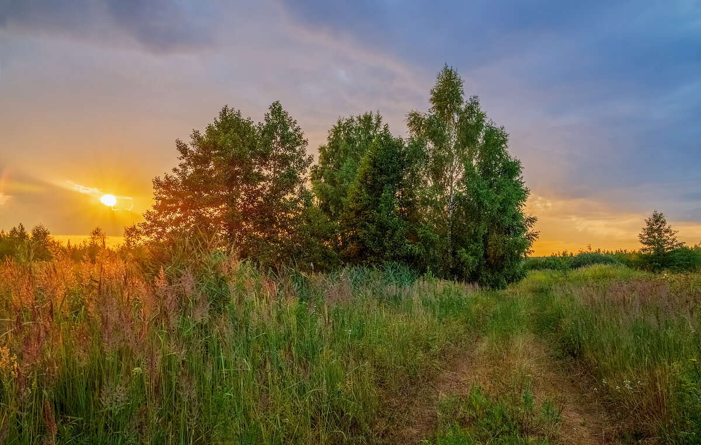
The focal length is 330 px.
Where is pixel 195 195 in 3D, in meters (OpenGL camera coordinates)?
(-9.38, 1.65, -19.83)

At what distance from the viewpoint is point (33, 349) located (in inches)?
94.7

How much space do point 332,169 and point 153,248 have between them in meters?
27.1

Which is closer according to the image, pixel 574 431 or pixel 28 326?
pixel 28 326

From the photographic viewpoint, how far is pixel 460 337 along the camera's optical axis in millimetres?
7730

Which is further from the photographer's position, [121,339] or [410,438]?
[410,438]

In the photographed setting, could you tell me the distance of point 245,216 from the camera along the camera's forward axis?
2016 centimetres

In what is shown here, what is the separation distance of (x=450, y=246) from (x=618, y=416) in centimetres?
1720

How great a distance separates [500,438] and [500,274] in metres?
20.2

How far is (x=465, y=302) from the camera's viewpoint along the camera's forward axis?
11914 mm

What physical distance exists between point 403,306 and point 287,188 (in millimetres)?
14758

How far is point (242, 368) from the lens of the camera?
12.1 feet

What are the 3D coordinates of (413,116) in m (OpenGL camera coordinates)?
(4.36, 7.36, -22.66)

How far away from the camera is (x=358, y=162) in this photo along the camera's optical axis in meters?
29.6

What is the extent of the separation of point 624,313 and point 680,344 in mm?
1436

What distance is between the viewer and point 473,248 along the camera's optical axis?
20.5 meters

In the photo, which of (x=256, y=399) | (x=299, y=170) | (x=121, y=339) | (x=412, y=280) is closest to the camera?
(x=121, y=339)

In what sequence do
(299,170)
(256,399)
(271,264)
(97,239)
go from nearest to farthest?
1. (256,399)
2. (97,239)
3. (271,264)
4. (299,170)

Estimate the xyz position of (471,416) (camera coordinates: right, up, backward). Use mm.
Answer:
(1479, -2375, -4004)

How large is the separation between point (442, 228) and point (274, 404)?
1900 centimetres

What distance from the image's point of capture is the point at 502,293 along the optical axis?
18562 millimetres

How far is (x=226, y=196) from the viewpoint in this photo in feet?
64.6
